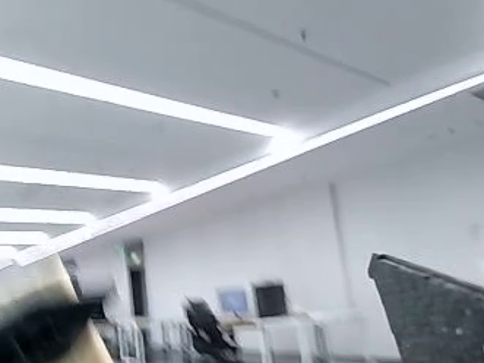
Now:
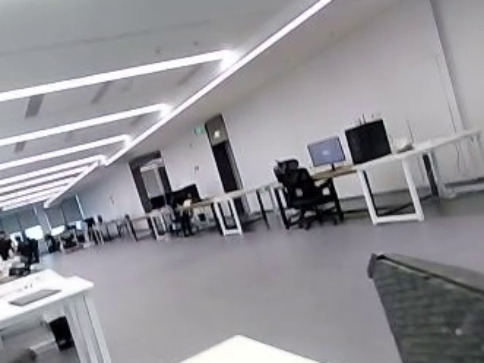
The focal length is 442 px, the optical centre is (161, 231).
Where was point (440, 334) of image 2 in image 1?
on the gripper
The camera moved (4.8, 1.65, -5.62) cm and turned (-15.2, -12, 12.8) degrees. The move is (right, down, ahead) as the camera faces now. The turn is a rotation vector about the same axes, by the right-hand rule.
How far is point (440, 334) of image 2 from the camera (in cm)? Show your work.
Same point in image 1: it moves with the camera, so can't triangulate
Depth: about 7.2 cm
